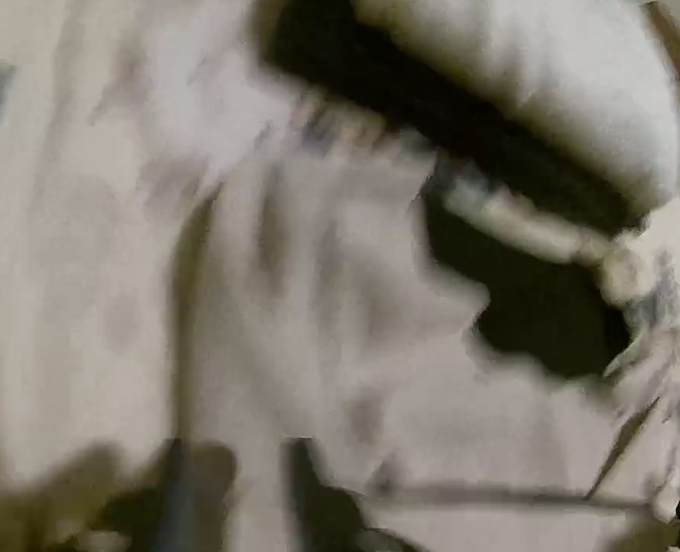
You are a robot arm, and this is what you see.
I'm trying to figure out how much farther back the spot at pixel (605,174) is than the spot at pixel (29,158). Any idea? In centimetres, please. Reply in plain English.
About 14.4 centimetres.

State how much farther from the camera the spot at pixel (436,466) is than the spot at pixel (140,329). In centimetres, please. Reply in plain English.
Estimated 3.5 centimetres.

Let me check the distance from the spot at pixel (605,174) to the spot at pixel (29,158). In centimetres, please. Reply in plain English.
roughly 33.3 centimetres

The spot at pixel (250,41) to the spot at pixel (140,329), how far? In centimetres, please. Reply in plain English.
About 15.4 centimetres.

